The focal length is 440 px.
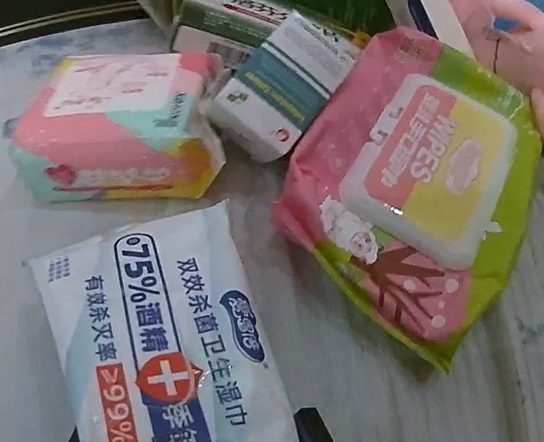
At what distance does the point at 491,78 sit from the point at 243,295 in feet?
0.599

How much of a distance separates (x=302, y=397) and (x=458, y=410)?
0.068 m

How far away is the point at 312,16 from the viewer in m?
0.264

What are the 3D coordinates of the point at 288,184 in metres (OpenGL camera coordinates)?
(0.007, 0.015, -0.181)

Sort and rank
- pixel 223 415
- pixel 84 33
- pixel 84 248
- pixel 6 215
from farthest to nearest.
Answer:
pixel 84 33 > pixel 6 215 > pixel 84 248 > pixel 223 415

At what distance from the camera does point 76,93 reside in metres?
0.178

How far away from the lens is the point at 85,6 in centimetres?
29.0

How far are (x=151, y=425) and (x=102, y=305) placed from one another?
3.6 centimetres

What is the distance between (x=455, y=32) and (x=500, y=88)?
5.4cm

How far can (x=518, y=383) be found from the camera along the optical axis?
0.168 metres

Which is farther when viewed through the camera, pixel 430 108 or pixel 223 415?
pixel 430 108

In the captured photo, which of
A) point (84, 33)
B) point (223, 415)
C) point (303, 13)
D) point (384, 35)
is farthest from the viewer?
point (84, 33)

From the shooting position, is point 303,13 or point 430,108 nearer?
point 430,108

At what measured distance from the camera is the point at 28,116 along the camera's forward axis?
0.559 ft

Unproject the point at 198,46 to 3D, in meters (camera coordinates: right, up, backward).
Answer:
(-0.033, 0.089, -0.207)

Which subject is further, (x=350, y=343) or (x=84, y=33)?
(x=84, y=33)

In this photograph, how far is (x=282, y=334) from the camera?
0.546 ft

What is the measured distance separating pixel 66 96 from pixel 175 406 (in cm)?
14.8

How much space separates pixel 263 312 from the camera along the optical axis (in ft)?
0.563

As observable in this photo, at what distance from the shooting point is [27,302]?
159mm

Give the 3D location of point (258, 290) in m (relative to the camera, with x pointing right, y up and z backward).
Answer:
(-0.005, -0.028, -0.177)

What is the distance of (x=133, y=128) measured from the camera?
0.548 feet

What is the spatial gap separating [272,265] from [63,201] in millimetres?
103
